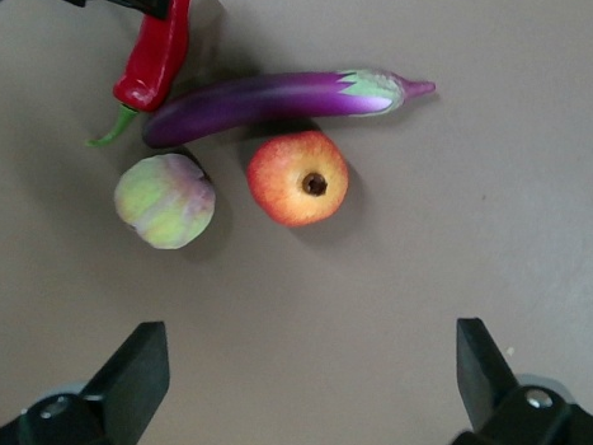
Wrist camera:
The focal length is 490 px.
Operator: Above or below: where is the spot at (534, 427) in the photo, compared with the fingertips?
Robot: below
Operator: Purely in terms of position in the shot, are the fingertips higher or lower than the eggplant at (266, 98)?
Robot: lower
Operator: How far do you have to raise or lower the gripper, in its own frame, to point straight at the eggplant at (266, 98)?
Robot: up: 7.4 centimetres
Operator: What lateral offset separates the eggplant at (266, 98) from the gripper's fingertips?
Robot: left: 5.0 centimetres
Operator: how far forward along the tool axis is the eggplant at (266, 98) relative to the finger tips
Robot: 24.0 centimetres
